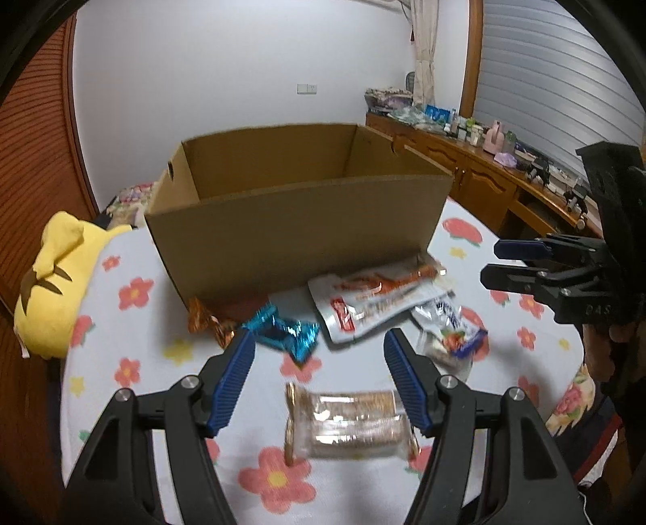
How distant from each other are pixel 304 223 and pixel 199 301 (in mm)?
126

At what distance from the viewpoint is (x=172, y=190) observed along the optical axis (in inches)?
8.84

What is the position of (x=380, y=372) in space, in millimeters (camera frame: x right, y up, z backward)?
(53, -94, -204)

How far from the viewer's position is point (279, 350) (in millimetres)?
217

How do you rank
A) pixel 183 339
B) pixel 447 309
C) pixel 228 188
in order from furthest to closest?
1. pixel 228 188
2. pixel 447 309
3. pixel 183 339

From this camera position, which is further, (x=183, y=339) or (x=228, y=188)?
(x=228, y=188)

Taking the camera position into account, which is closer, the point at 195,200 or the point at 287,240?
the point at 287,240

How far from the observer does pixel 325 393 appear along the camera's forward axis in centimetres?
17.3

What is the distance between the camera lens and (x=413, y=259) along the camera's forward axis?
313mm

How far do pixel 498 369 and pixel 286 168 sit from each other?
0.430m

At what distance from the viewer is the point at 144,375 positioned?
175 mm

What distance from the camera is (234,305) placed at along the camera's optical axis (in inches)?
9.77

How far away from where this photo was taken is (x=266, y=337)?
0.218m

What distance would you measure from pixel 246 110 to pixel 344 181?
196.6cm

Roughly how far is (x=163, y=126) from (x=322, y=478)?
2175mm

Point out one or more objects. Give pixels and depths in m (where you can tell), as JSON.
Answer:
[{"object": "plush toy", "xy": [56, 278]}, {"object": "white sheet", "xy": [133, 335], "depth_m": 0.204}, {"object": "shiny blue wrapper", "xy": [282, 332], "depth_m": 0.215}]

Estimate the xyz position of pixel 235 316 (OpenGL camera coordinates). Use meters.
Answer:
(-0.087, -0.049, -0.240)

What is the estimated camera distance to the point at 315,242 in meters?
0.231
